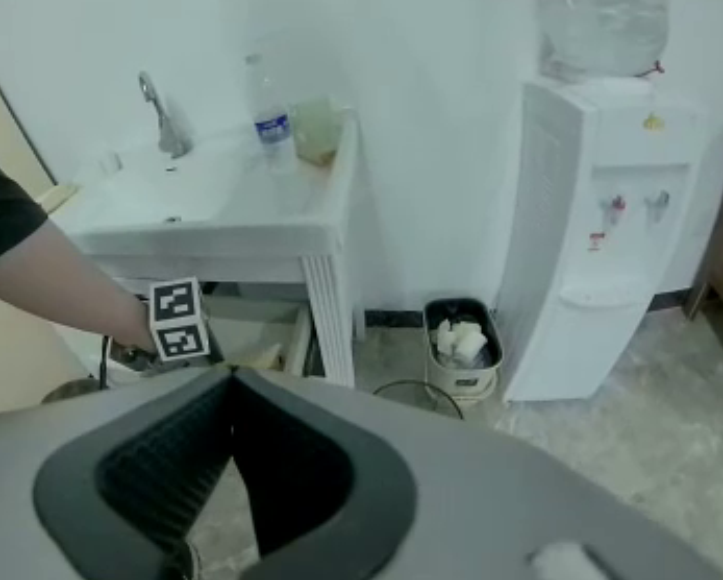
### Checking: how far is the spot at [103, 53] from my camera right now (mm)? Leave out the unit.
543

### Checking: how far is the spot at [501, 197] from my camera right now (mm)? Leave out the unit.
873

### Checking: how far is the spot at [40, 159] from my camera right now (mm)? Leave out the unit.
792

### Checking: how far is the spot at [140, 190] from my camera right now (mm)? Leave out the unit.
720

### Checking: how far is the spot at [424, 393] from my camera right now (mm)? Leave out the unit.
1063

### Checking: how far is the spot at [71, 268] from my camera right now (mm)? Leave out the unit.
240

### How much distance separates the camera from the spot at [59, 65] (mm)? Leave out the unit.
538

### Give the 3D distance separating the spot at [103, 53] and the spot at [501, 197]. Answer in mm. Leave out the unit.
1270

